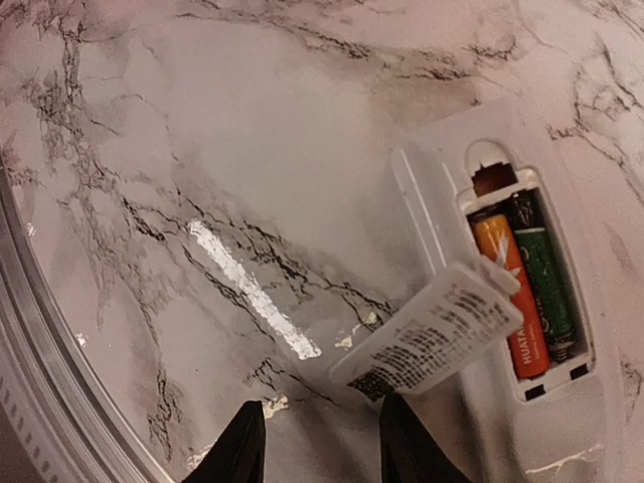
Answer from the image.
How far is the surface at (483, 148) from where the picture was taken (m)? 0.078
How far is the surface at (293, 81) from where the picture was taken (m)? 0.116
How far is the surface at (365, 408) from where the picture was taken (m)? 0.101
